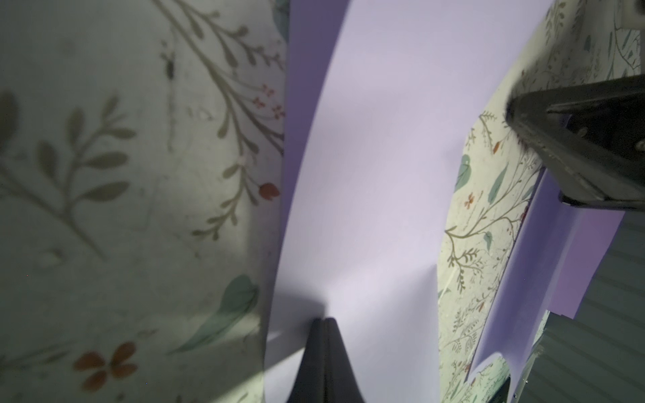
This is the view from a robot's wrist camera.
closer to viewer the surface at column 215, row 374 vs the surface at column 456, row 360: The surface at column 215, row 374.
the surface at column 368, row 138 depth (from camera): 7.6 cm.
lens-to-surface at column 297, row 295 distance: 8.5 cm.
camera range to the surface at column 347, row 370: 6.7 cm.
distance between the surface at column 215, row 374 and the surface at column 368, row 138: 9.1 cm.
